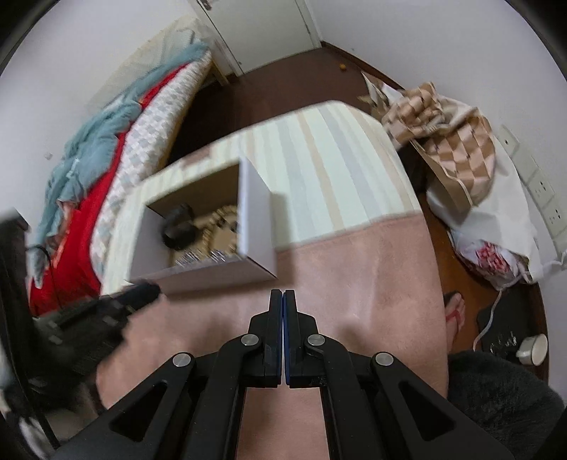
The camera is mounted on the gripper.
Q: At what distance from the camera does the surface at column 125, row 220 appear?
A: 41.3 cm
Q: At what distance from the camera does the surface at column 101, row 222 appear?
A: 41.7 cm
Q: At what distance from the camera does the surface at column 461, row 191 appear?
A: 38.6 cm
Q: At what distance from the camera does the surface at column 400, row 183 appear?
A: 22.4 cm
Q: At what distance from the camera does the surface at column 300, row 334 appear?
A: 8.3 cm
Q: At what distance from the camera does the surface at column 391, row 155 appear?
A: 24.4 cm
